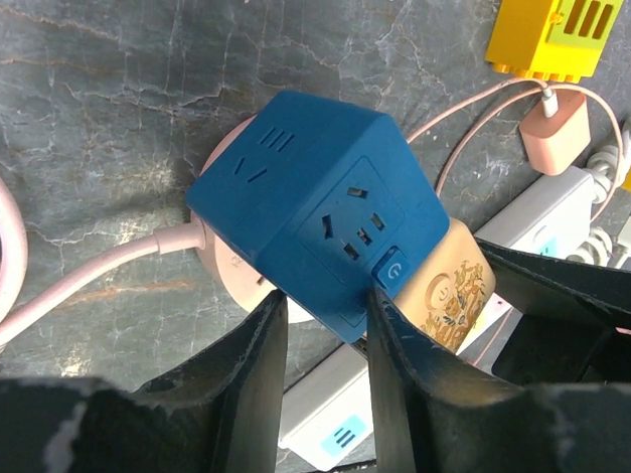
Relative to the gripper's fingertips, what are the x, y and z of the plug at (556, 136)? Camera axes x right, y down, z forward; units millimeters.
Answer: [151, -89, 135]
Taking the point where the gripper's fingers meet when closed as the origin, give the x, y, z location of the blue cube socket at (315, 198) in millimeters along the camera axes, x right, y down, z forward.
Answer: [-2, -31, -29]
